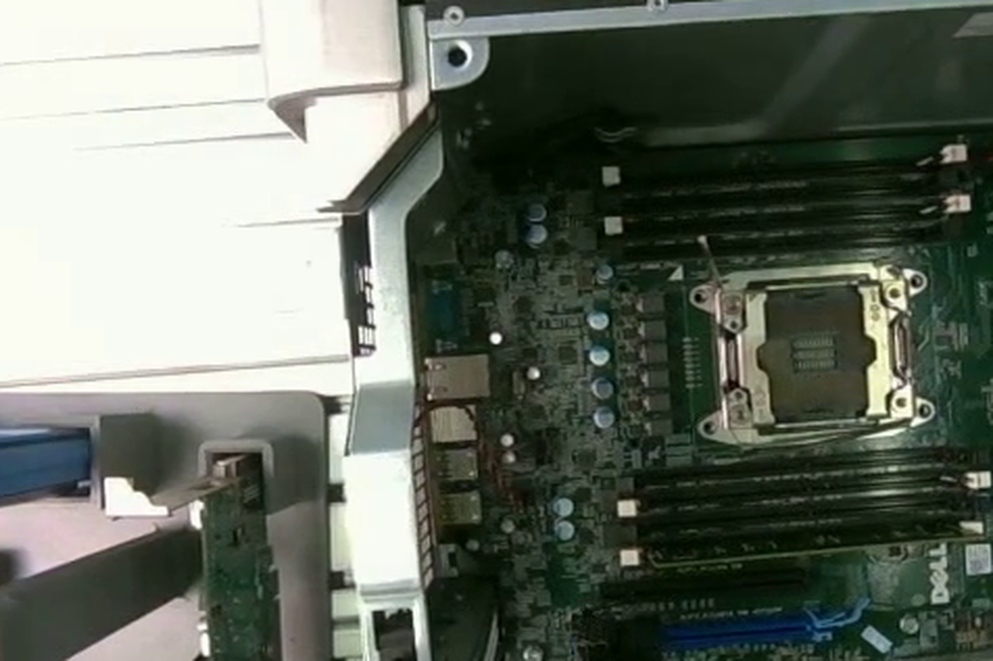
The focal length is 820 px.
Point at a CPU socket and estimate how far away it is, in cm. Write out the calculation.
Pixel: (814, 347)
Edges: (718, 360), (909, 348)
Span in the image = √((909 − 718)² + (360 − 348)²) = 191 px
Physical span ≈ 8.3 cm
Distance from the camera = focal length × physical span / span in the image = 820 × 8.3 / 191 = 35.6 cm
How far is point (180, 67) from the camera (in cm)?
36.3
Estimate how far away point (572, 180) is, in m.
0.344
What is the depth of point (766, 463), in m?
0.350
